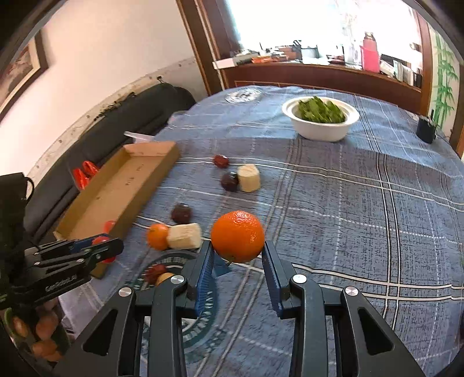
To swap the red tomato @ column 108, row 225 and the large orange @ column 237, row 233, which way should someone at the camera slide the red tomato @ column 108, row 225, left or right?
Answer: Right
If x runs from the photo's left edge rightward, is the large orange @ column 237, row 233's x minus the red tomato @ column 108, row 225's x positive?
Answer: Yes
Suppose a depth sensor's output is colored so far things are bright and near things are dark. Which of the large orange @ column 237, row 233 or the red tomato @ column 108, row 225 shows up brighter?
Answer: The red tomato
